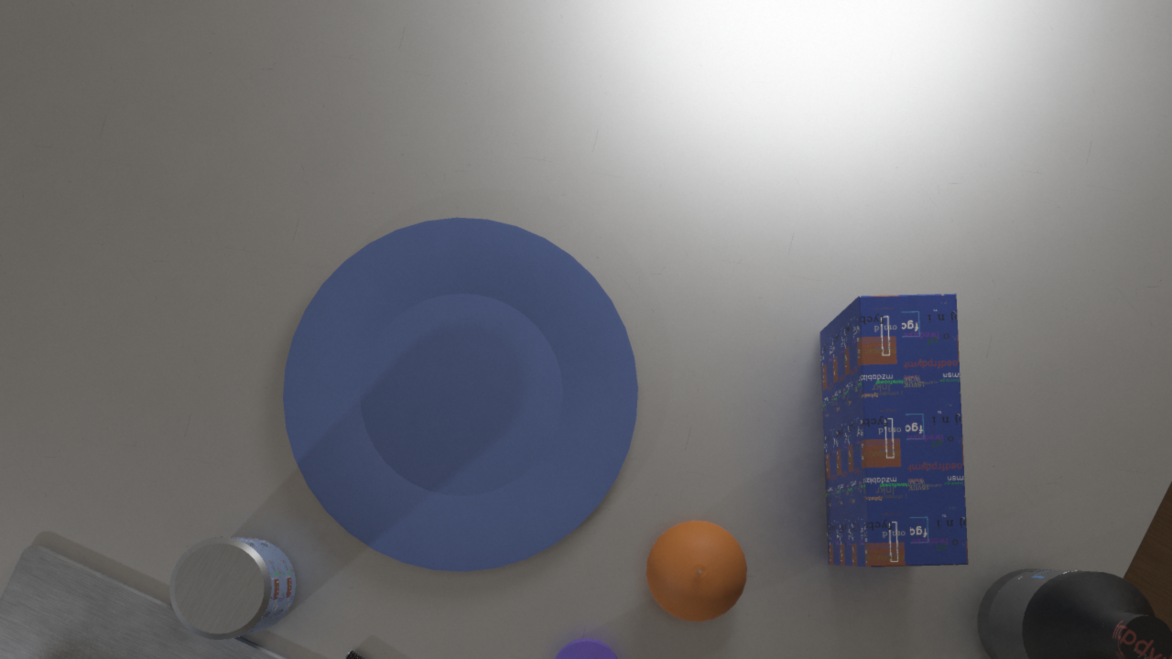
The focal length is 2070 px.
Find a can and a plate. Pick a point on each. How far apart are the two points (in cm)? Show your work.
Can: at (232, 587), depth ≈ 133.1 cm
Plate: at (460, 394), depth ≈ 146.3 cm
Offset in the image plane ≈ 18.3 cm
Depth offset = 146.3 − 133.1 = 13.2 cm
Total distance = √(offset in the image plane² + depth offset²) = √(18.3² + 13.2²) = 22.6 cm
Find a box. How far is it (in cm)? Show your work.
Pixel: (894, 433)
Edge pixels: (888, 295), (898, 565)
Apparent size = √((898 − 888)² + (565 − 295)²) = 270 px
True size ≈ 16.3 cm
Depth = focal length × true size ÷ apparent size = 2070 × 16.3 ÷ 270 = 125.0 cm
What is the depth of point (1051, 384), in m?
1.468
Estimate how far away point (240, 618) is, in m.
1.329
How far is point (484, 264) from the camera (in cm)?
146.6
